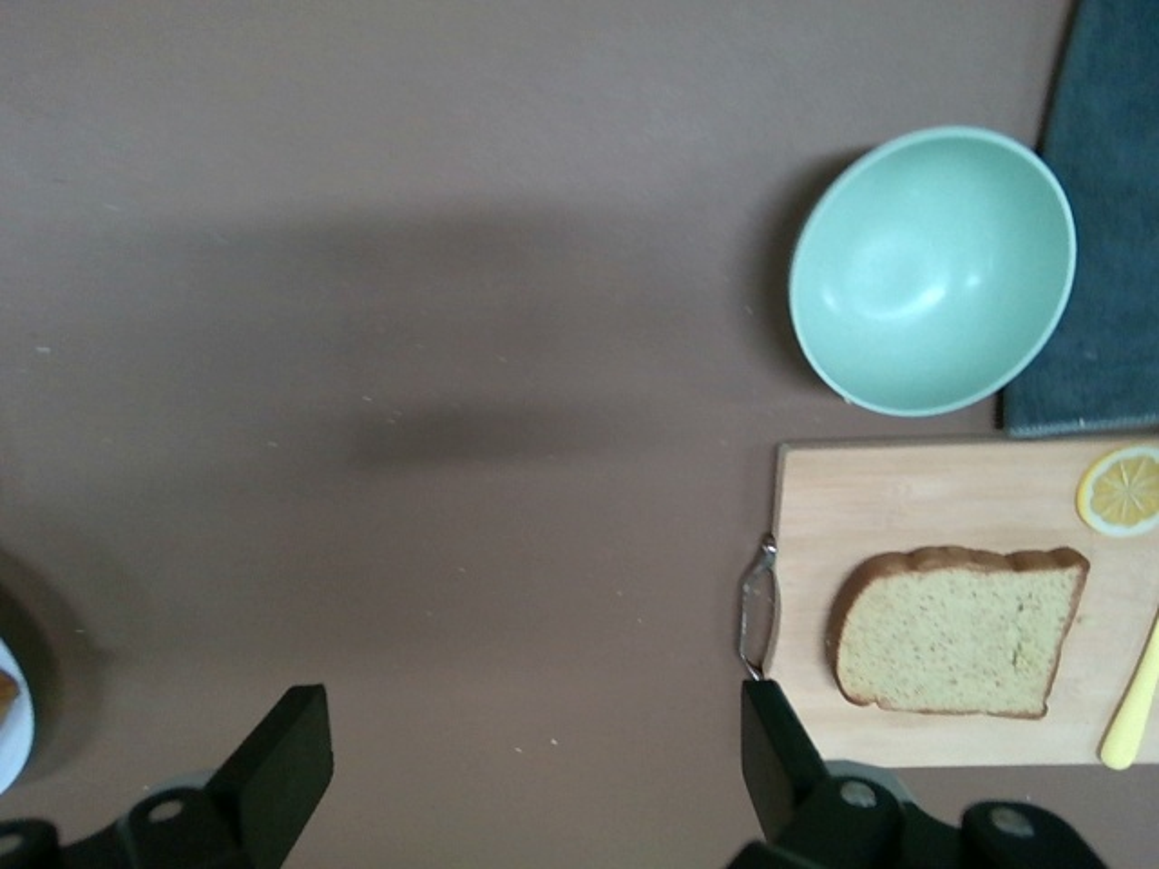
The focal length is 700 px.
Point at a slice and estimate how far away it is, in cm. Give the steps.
Location: (958, 627)
Edges: (831, 621), (1066, 634)
Size in the image = √((1066 - 831)² + (634 - 621)²) = 235 px
Real size ≈ 14.3 cm
Depth = focal length × real size / size in the image = 700 × 14.3 / 235 = 42.6 cm
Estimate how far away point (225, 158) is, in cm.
35.9
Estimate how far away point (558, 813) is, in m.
0.51
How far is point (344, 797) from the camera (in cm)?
50.5
